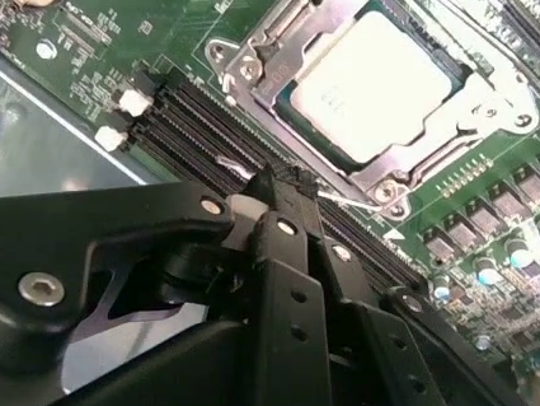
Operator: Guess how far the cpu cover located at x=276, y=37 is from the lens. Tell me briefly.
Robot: The depth of the cpu cover located at x=276, y=37 is 17.1 cm.
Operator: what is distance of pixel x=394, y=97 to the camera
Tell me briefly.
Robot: The z-distance from the camera to pixel x=394, y=97 is 17.3 cm.
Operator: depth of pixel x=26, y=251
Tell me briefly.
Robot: Measured from the camera, pixel x=26, y=251 is 7.3 cm away.
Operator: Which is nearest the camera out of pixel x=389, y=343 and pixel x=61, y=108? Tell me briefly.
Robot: In the depth comparison of pixel x=389, y=343 and pixel x=61, y=108, the closer one is pixel x=389, y=343.
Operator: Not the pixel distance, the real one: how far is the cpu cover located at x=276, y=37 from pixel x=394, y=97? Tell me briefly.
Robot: The distance of the cpu cover located at x=276, y=37 from pixel x=394, y=97 is about 4.5 cm.
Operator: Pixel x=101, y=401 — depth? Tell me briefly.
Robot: The range from the camera to pixel x=101, y=401 is 6.1 cm.
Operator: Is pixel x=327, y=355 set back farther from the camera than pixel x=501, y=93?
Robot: no
